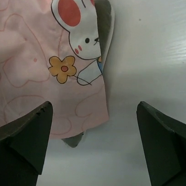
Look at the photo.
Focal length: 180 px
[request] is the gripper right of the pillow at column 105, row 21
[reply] no
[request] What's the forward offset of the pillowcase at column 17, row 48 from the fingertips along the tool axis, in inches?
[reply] About 1.9 inches along the axis.
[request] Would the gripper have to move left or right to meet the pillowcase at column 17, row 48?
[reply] Left.
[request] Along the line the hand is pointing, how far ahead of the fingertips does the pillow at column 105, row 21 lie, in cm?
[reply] The pillow at column 105, row 21 is 10.3 centimetres ahead.
